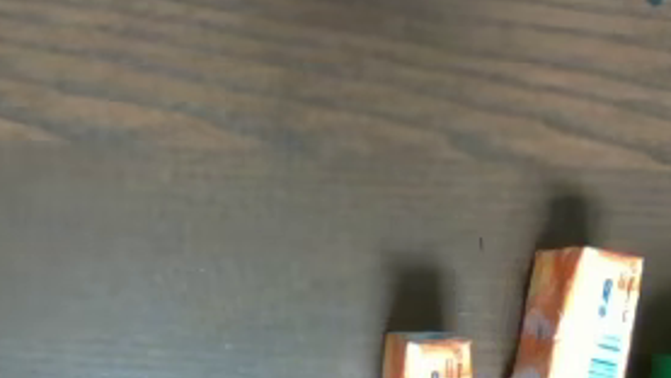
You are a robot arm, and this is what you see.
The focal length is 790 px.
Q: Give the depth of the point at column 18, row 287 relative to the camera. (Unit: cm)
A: It's roughly 32.0 cm from the lens.
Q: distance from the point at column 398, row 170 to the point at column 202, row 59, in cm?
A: My estimate is 9.8 cm.
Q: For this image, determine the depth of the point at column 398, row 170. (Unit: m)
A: I'd estimate 0.345 m.
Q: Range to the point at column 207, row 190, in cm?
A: It's about 33.4 cm away.
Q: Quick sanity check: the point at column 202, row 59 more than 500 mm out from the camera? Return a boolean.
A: False
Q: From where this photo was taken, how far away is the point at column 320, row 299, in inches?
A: 13.2 in.
